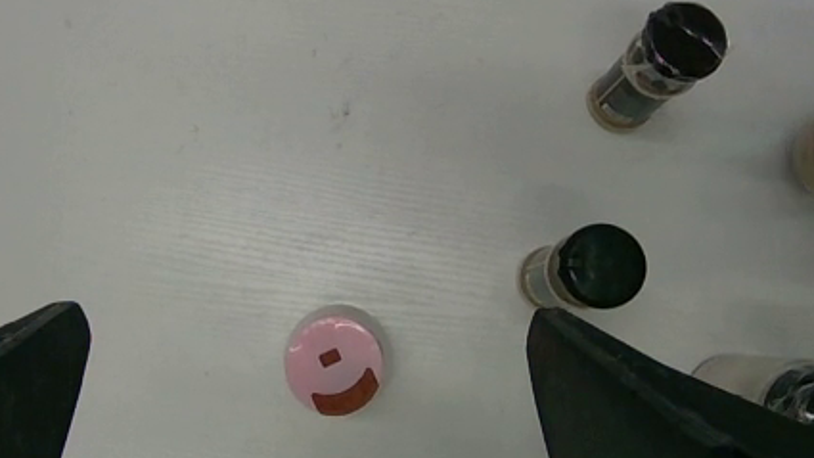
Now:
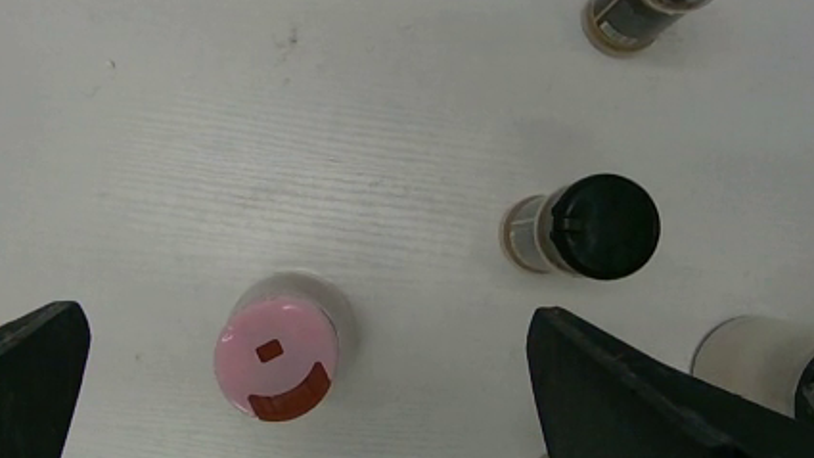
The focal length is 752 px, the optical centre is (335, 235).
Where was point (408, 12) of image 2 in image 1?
[442, 92]
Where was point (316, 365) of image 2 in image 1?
[368, 370]
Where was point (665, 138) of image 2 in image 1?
[656, 201]
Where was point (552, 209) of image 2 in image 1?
[559, 252]
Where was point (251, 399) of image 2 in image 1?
[314, 396]
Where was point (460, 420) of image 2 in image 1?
[481, 437]
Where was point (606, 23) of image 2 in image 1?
[606, 105]
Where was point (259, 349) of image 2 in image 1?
[321, 356]
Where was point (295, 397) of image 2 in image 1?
[350, 396]
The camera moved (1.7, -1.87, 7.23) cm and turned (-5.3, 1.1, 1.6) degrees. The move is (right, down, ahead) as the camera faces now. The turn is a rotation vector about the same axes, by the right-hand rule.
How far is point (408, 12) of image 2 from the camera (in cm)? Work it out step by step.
Same point in image 1: (442, 92)
Lens distortion: small
Without the rotation = (442, 92) rotated by (5.3, -1.1, -1.6) degrees = (424, 16)
Parallax in x = 424 − 408 = 16 px
Pixels from centre = 424 − 335 = 89 px
Depth = (focal length × move right − pixels from centre × move ahead) / parallax = (752 × 1.7 − 89 × 7.23) / 16 = (1278.4 − 643.47) / 16 = 634.93 / 16 = 39.7 cm
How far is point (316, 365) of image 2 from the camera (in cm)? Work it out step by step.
Same point in image 1: (368, 370)
Lens distortion: small
Without the rotation = (368, 370) rotated by (5.3, -1.1, -1.6) degrees = (356, 298)
Parallax in y = 298 − 365 = -67 px
Pixels from centre = 298 − 235 = 63 px
Depth = (focal length × move down − pixels from centre × move ahead) / parallax = (752 × (-1.87) − 63 × 7.23) / (-67) = (-1406.24 − 455.49) / (-67) = -1861.73 / (-67) = 27.8 cm
